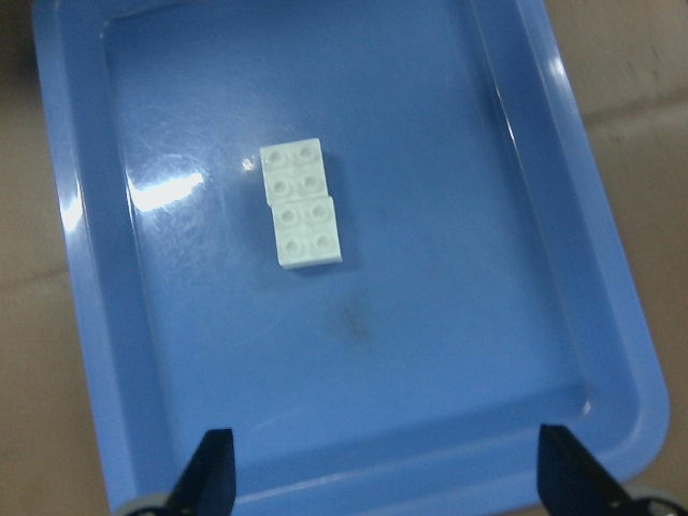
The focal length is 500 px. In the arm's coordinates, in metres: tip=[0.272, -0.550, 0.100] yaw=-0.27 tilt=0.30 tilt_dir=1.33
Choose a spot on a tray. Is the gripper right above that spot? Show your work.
Tray: at (383, 382)
Spot straight below the gripper: (372, 406)
Offset right in the picture: about 0.006 m
Offset up in the picture: about 0.012 m
Picture right, in the arm's axes = (cos(yaw), sin(yaw)) = (cos(-0.27), sin(-0.27)) = (0.964, -0.267)
Picture up, in the arm's axes = (-sin(yaw), cos(yaw)) = (0.267, 0.964)
Move = offset right * picture right + offset up * picture up = 0.006 * (0.964, -0.267) + 0.012 * (0.267, 0.964) = (0.009, 0.010) m
New position = tip + move = (0.272, -0.550) + (0.009, 0.010) = (0.281, -0.540) m
Length of the move = sqrt(0.009^2 + 0.010^2) = 0.013 m
Lined up (within 0.02 m)? 0.013 < 0.02, so yes
